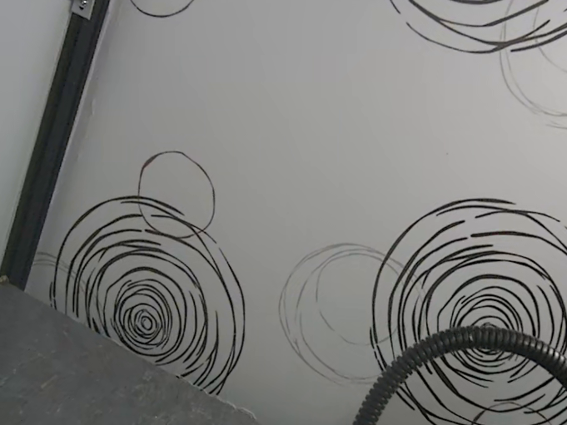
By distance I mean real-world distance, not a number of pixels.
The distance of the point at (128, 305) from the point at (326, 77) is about 428mm.
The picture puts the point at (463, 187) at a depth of 707mm.
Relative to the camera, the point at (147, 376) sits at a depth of 756mm.
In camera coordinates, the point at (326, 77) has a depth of 741mm.
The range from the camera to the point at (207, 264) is 814mm.
